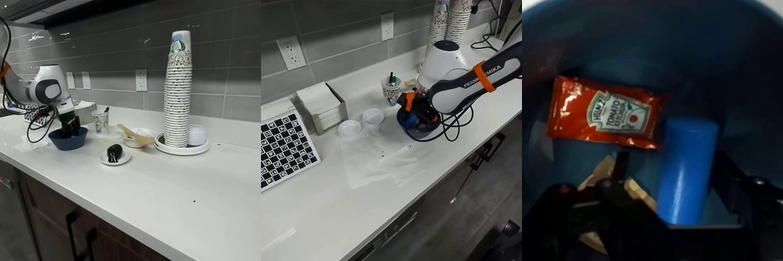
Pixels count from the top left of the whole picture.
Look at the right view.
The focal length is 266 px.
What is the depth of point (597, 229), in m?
0.120
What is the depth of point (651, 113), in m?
0.147
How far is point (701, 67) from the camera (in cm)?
14.0
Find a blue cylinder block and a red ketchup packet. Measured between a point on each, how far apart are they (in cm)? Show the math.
Blue cylinder block: pixel (685, 170), depth ≈ 14.9 cm
Red ketchup packet: pixel (607, 112), depth ≈ 14.3 cm
Gap in the image plane ≈ 5.4 cm
Depth gap = 14.9 − 14.3 = 0.6 cm
Total distance = √(gap in the image plane² + depth gap²) = √(5.4² + 0.6²) = 5.4 cm
